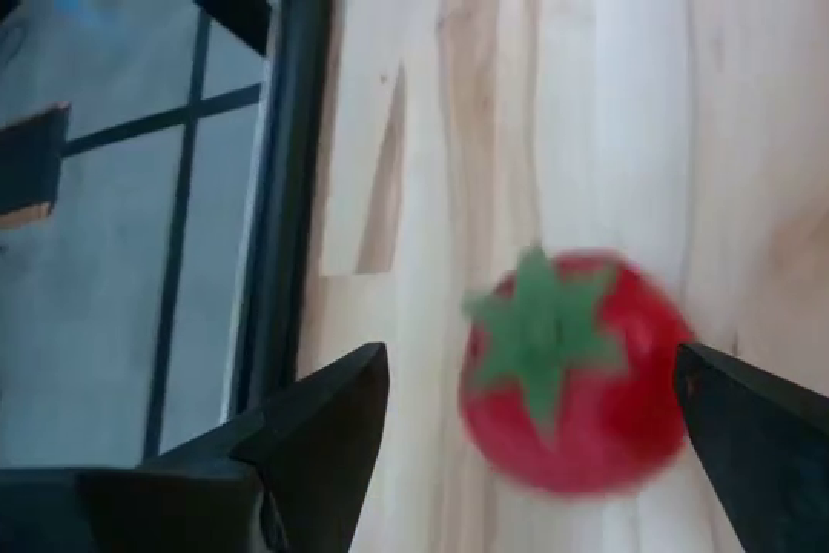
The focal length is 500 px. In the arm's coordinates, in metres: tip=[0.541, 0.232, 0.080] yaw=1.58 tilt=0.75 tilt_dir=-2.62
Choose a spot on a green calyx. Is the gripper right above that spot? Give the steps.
Green calyx: at (544, 338)
Where the gripper would land: (550, 374)
Error right in the image ≈ -0.002 m
Error up in the image ≈ 0.009 m
Image right, in the arm's axes = (cos(yaw), sin(yaw)) = (cos(1.58), sin(1.58)) = (-0.009, 1.000)
Image up, in the arm's axes = (-sin(yaw), cos(yaw)) = (-1.000, -0.009)
Move = error right × image right + error up × image up = -0.002 × (-0.009, 1.000) + 0.009 × (-1.000, -0.009) = (-0.009, -0.002) m
Target = tip + move = (0.541, 0.232) + (-0.009, -0.002) = (0.532, 0.230) m
Distance to move = √((-0.009)² + (-0.002)²) = 0.009 m
Lined up (within 0.02 m)? 0.009 < 0.02, so yes
